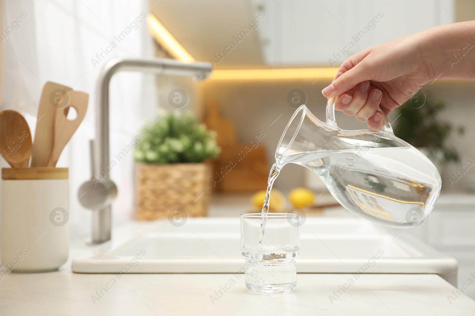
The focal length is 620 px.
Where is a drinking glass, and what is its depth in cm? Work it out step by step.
Pixel: (270, 252)
Endpoints: (269, 293), (271, 213)
Apparent size = sqrt((271 - 269)^2 + (293 - 213)^2) = 80 px
Real size: about 9.6 cm
Depth = focal length * real size / apparent size = 620 * 9.6 / 80 = 74.4 cm
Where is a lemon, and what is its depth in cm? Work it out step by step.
Pixel: (274, 200)
Endpoints: (251, 198), (285, 201)
Apparent size = sqrt((285 - 251)^2 + (201 - 198)^2) = 34 px
Real size: about 8.8 cm
Depth = focal length * real size / apparent size = 620 * 8.8 / 34 = 160.5 cm
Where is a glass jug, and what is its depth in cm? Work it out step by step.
Pixel: (364, 168)
Endpoints: (285, 128), (433, 204)
Apparent size = sqrt((433 - 285)^2 + (204 - 128)^2) = 166 px
Real size: about 20.0 cm
Depth = focal length * real size / apparent size = 620 * 20.0 / 166 = 74.7 cm
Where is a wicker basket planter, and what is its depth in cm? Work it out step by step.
Pixel: (172, 189)
Endpoints: (136, 194), (210, 184)
Apparent size = sqrt((210 - 136)^2 + (194 - 184)^2) = 75 px
Real size: about 16.8 cm
Depth = focal length * real size / apparent size = 620 * 16.8 / 75 = 138.9 cm
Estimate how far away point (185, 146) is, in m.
1.44
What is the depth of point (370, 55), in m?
0.82
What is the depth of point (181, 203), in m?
1.40
